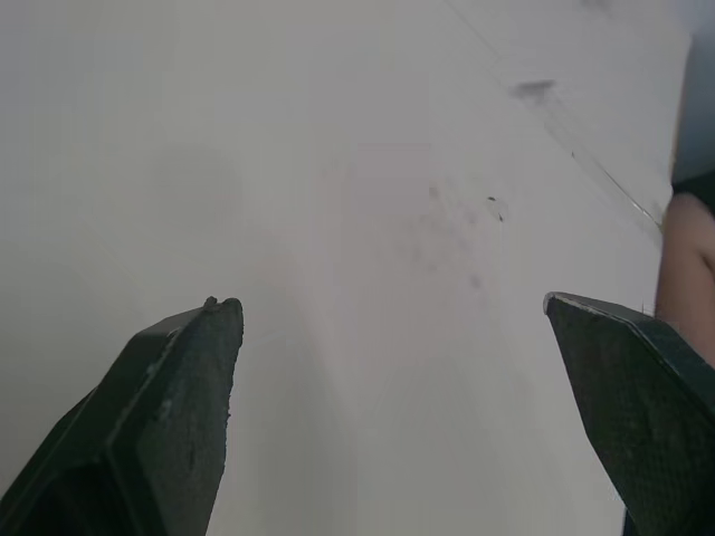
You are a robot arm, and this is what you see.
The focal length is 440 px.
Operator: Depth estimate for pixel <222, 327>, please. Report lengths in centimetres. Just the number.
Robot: 9
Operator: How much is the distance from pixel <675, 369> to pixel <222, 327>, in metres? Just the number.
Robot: 0.08
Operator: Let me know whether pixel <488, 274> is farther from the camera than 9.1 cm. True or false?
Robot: true
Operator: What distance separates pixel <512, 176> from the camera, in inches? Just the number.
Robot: 10
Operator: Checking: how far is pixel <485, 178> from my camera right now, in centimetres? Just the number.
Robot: 25
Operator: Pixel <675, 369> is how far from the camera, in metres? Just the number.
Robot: 0.06
